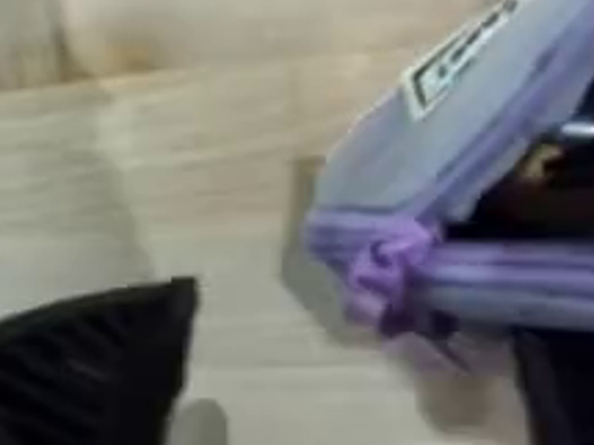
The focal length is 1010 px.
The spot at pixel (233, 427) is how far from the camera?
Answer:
0.319 metres.
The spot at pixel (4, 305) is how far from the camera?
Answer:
0.344 metres.
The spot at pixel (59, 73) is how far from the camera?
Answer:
0.316 metres.
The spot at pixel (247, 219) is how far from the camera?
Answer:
0.302 metres.
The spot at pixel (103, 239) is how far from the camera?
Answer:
0.323 metres.
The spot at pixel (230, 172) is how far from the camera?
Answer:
0.301 metres.
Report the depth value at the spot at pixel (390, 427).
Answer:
0.298 metres.
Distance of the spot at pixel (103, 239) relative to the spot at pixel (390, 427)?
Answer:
0.108 metres.
